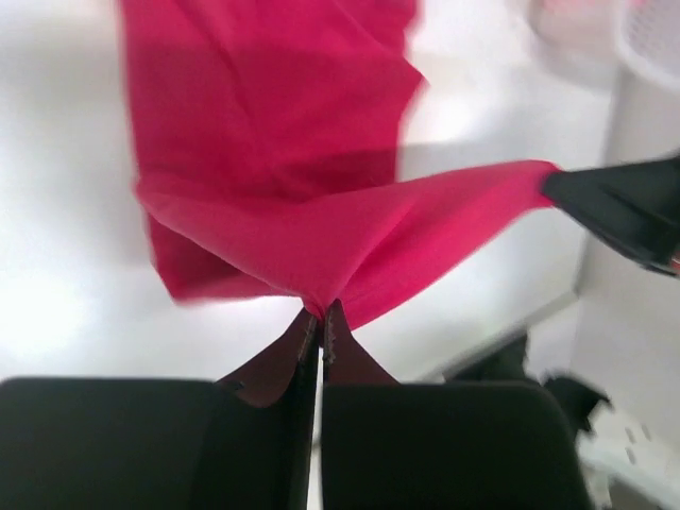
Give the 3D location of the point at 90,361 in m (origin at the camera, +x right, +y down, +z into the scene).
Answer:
(-0.160, 0.066, 0.266)

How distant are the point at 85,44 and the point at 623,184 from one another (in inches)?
12.77

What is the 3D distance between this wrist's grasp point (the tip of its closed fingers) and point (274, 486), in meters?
0.091

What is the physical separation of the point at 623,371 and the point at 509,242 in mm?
405

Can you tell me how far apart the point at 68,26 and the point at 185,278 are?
154 millimetres

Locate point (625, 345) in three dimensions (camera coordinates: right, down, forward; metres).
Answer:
(0.495, 0.151, 0.716)

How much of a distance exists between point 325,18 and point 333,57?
0.026 m

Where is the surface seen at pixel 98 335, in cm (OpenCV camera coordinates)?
(-15.4, 4.9, 26.4)

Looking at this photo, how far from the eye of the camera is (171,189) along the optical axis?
256 mm

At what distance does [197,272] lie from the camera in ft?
0.925

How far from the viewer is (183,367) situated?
30.6 centimetres

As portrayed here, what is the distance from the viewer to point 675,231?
0.815ft

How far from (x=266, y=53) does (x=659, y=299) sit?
2.312 ft

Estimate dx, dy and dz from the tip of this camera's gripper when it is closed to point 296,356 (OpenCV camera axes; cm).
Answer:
(-0.4, 0.5, -5.6)

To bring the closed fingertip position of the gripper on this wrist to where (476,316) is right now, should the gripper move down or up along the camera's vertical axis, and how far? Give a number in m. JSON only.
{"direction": "down", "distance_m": 0.058}

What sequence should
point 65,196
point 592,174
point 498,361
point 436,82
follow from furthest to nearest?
1. point 498,361
2. point 436,82
3. point 592,174
4. point 65,196

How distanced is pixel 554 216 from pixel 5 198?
61.4 cm

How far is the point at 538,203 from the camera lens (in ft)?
0.924

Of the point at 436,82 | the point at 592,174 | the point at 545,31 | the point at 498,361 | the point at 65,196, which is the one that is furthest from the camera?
the point at 498,361

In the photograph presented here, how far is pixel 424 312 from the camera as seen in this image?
0.469 metres

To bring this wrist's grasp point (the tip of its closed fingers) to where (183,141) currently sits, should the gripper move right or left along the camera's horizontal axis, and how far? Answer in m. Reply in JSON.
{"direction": "left", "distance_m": 0.092}

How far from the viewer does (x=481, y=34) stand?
1.315 feet

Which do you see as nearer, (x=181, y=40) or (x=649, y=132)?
(x=181, y=40)

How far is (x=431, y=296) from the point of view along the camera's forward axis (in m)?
0.469

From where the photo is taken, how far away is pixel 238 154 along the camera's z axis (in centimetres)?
28.6

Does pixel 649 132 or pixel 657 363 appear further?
pixel 657 363

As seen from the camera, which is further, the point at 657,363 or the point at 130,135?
the point at 657,363
